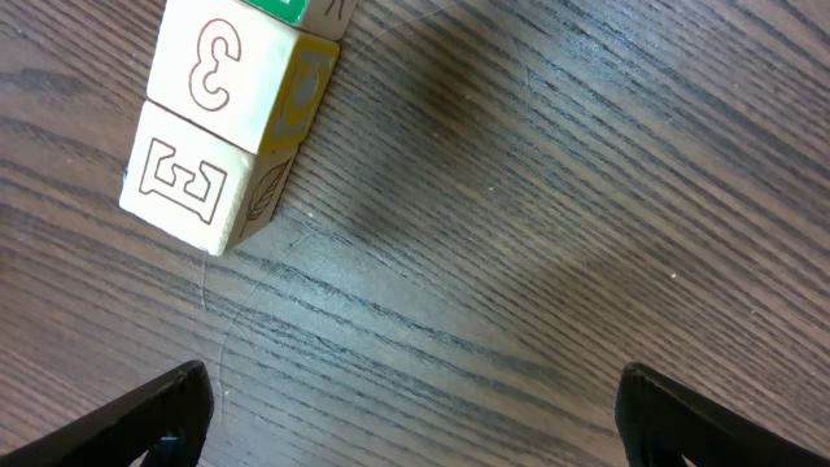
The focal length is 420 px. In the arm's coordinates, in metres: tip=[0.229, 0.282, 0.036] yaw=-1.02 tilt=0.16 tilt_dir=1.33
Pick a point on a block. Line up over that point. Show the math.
Block: pixel (202, 188)
Spot straight below the gripper: (426, 296)
Offset right in the image ≈ -0.054 m
Offset up in the image ≈ 0.040 m
Image right, in the arm's axes = (cos(yaw), sin(yaw)) = (cos(-1.02), sin(-1.02)) = (0.523, -0.852)
Image up, in the arm's axes = (-sin(yaw), cos(yaw)) = (0.852, 0.523)
Move = offset right × image right + offset up × image up = -0.054 × (0.523, -0.852) + 0.040 × (0.852, 0.523) = (0.006, 0.067) m
New position = tip + move = (0.229, 0.282) + (0.006, 0.067) = (0.235, 0.349) m
Distance to move = √(0.006² + 0.067²) = 0.067 m
Lined up before moving (within 0.02 m)? 0.067 ≥ 0.02, so no
